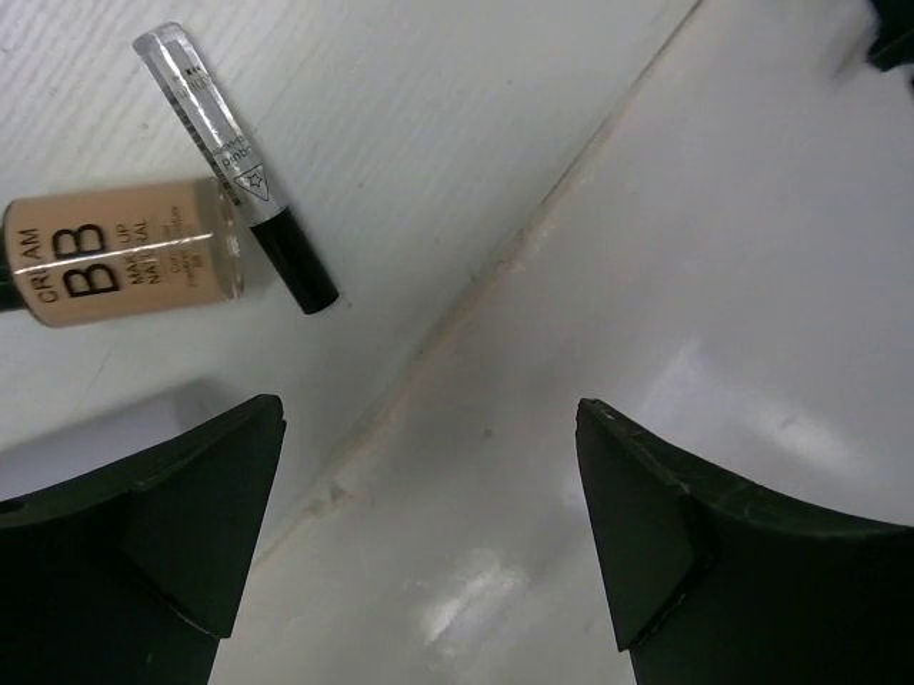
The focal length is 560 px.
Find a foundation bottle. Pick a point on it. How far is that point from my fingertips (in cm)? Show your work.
Where the fingertips would meet: at (426, 411), depth ~ 14.9 cm
Foundation bottle: at (116, 253), depth ~ 14.4 cm
Forward = object depth - fingertip depth = 14.4 - 14.9 = -0.5 cm
Right of the fingertips ~ -8.0 cm
Down from the fingertips ~ -4.1 cm
Total distance = sqrt(forward**2 + right**2 + down**2) = sqrt((-0.5)**2 + (-8.0)**2 + (-4.1)**2) = 9.0 cm
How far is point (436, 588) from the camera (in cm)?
26.1
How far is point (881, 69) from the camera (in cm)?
21.7
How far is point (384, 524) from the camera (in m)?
0.239
